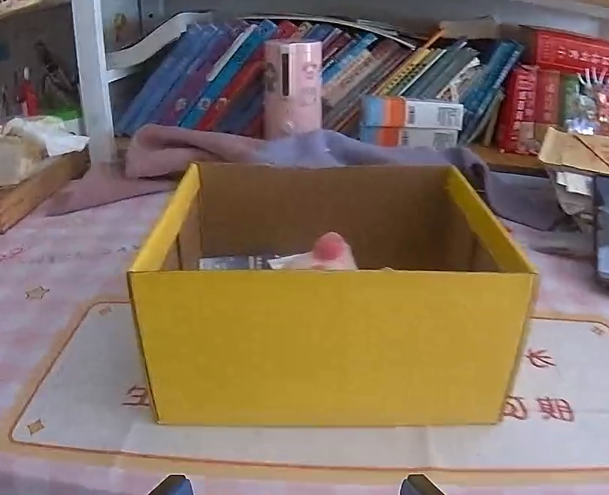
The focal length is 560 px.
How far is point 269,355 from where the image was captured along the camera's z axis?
0.334 metres

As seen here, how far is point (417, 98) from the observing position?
831 mm

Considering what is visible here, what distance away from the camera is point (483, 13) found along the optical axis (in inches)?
35.56

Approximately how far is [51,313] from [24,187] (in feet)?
1.031

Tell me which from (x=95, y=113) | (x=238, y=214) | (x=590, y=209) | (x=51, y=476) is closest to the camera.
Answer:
(x=51, y=476)

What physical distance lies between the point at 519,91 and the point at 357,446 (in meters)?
0.697

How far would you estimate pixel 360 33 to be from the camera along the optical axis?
829 millimetres

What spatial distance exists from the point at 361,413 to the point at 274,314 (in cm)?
9.5

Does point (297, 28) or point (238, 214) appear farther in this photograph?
point (297, 28)

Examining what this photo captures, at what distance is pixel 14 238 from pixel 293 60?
1.475ft

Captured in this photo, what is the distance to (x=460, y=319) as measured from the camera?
32.4 centimetres

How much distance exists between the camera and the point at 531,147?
0.880 metres

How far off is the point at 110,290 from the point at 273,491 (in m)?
0.303

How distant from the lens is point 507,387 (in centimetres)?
34.9

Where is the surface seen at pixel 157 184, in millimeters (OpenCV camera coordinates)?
(-209, -95, 781)

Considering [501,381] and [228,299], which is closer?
[228,299]

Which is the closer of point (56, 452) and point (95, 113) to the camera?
point (56, 452)

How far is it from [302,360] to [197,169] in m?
0.239

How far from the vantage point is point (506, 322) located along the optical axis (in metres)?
0.325

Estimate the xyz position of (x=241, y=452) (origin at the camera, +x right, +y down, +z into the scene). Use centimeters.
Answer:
(-4.1, 13.1, 34.1)

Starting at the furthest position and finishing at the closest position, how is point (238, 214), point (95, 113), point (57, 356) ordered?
point (95, 113) > point (238, 214) > point (57, 356)

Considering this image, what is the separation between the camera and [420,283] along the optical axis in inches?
12.30

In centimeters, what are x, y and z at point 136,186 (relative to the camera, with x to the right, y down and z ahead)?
(-23.6, -9.2, 76.6)
